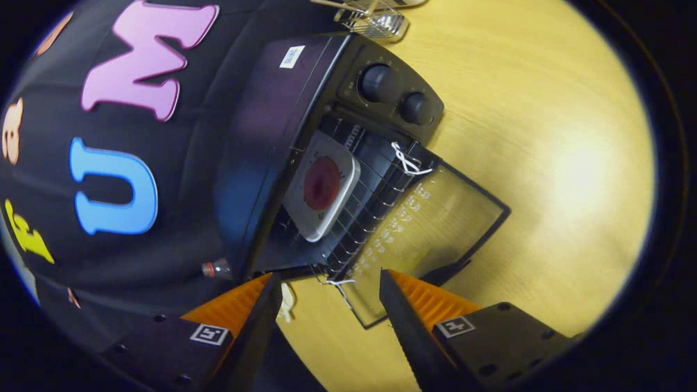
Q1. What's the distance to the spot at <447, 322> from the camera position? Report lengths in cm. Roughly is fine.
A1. 7

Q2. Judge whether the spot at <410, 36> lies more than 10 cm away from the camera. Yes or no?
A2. Yes.

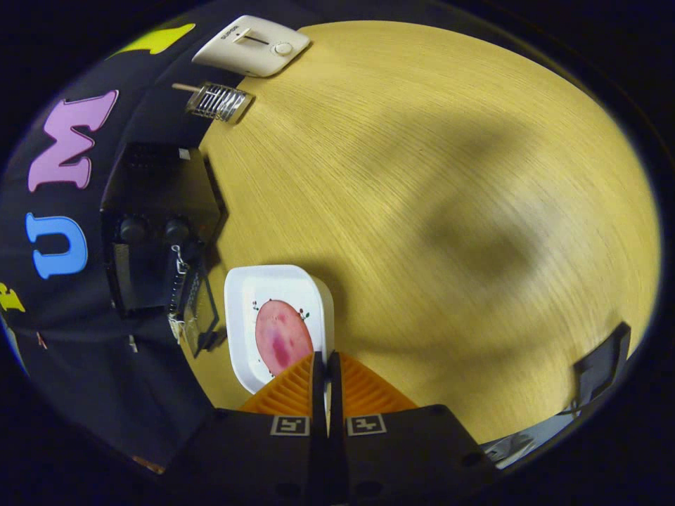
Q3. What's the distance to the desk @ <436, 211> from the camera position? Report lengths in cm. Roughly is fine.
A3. 15

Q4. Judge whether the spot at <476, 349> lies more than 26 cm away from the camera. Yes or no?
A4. No.

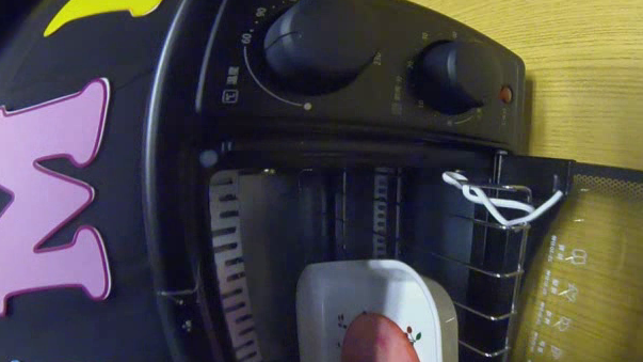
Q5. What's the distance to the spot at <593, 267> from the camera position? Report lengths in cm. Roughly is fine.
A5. 13

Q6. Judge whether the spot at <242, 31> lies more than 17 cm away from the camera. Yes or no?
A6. No.

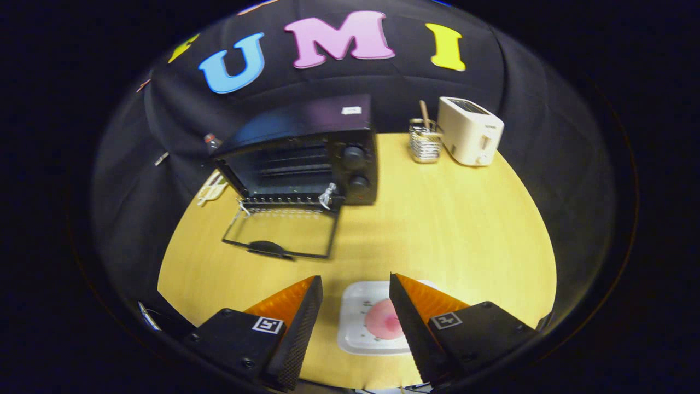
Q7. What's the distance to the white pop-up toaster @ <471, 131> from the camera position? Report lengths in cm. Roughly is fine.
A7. 35

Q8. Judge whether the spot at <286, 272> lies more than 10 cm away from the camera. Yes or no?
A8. Yes.

